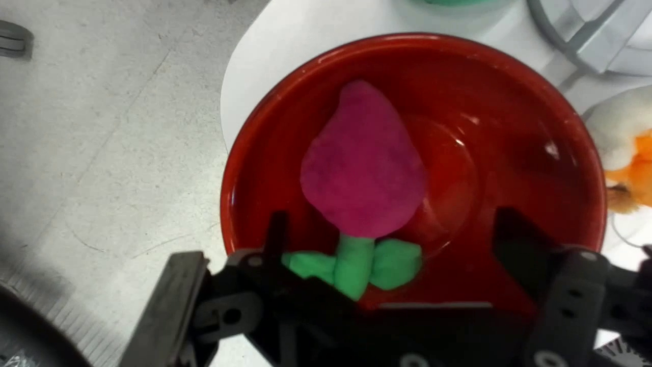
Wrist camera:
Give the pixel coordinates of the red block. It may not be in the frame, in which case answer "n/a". n/a
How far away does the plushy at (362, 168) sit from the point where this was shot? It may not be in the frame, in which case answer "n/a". It's roughly 19.0 centimetres from the lens.
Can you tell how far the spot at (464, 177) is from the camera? 19.9 centimetres from the camera.
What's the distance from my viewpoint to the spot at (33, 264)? Approximately 88.7 centimetres.
